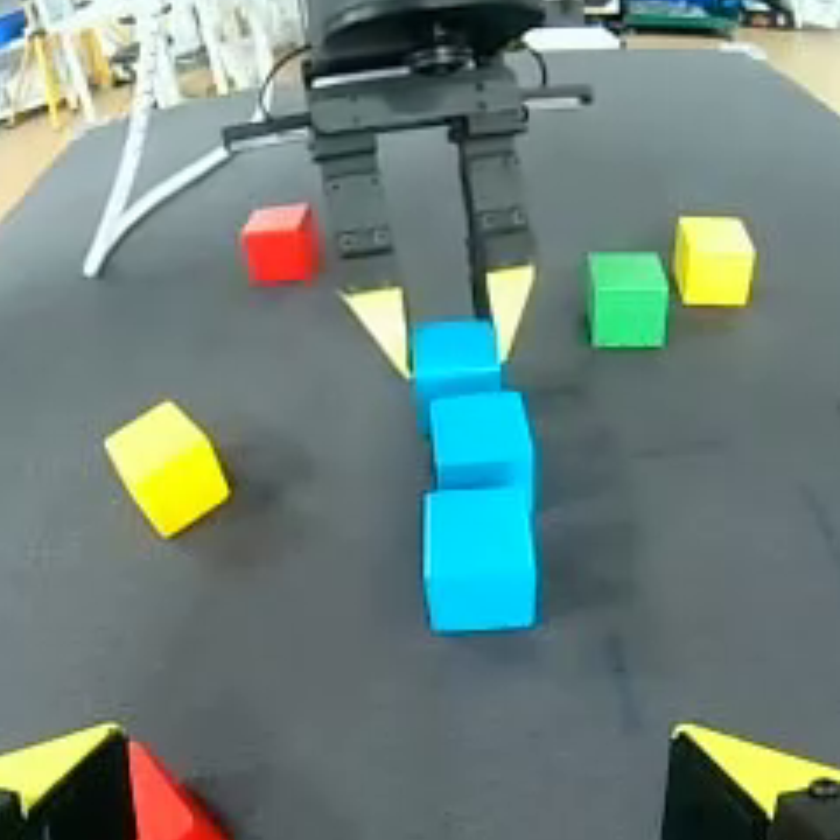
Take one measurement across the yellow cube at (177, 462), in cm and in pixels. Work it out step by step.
Actual span ~ 3.1 cm
Edges: (129, 492), (207, 444)
Span in the image = sqrt((207 - 129)**2 + (492 - 444)**2) = 92 px
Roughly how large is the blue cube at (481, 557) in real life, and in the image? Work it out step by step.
Actual span ~ 4.0 cm
Edges: (481, 488), (481, 628)
Span in the image = 628 - 488 = 140 px
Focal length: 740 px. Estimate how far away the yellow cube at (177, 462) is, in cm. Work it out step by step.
Depth = focal length * actual span / span in the image = 740 * 3.1 / 92 = 24.9 cm
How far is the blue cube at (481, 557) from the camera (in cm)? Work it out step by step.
Depth = focal length * actual span / span in the image = 740 * 4.0 / 140 = 21.1 cm
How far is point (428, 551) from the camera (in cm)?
20.1
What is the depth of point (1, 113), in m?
3.578
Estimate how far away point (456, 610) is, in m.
0.207
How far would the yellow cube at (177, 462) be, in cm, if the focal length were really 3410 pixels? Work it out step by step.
Depth = focal length * actual span / span in the image = 3410 * 3.1 / 92 = 114.9 cm
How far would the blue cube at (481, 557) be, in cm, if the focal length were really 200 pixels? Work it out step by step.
Depth = focal length * actual span / span in the image = 200 * 4.0 / 140 = 5.7 cm
